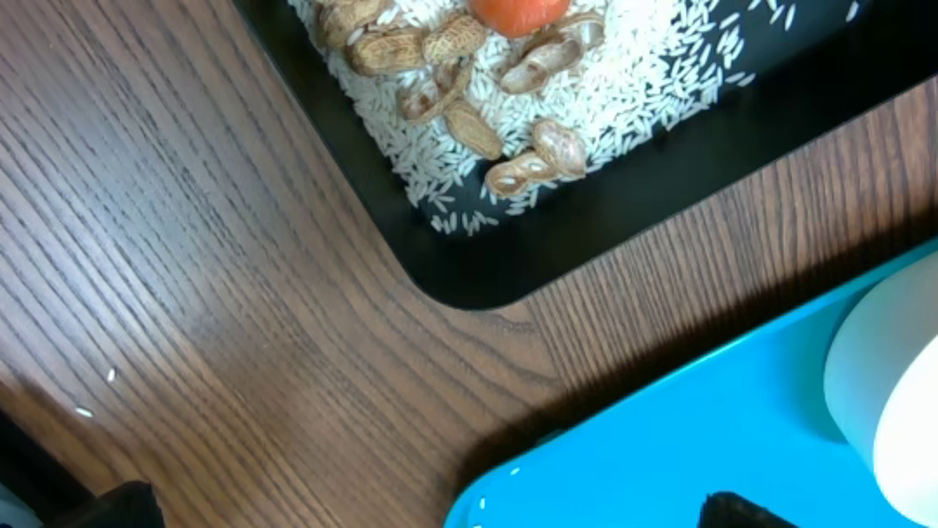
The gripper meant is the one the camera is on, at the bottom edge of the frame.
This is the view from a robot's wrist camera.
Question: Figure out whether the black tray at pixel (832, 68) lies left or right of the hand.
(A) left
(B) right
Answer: B

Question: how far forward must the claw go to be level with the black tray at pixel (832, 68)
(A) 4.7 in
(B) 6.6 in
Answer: A

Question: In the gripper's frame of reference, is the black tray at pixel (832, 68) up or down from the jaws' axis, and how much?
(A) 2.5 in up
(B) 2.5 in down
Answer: A

